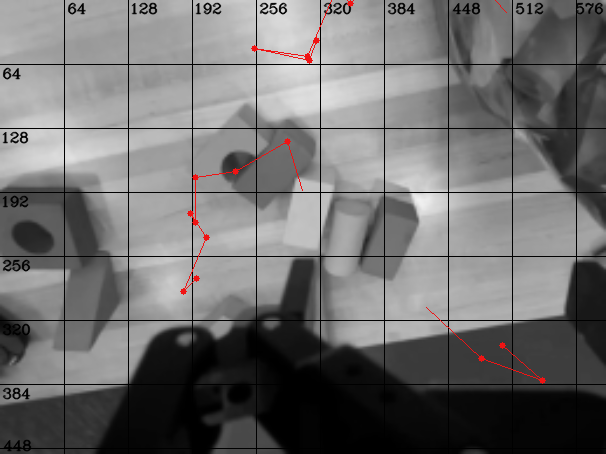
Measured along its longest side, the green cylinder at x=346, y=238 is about 81 mm.
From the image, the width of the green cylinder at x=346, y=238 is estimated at 36 mm.
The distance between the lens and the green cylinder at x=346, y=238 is 455 mm.
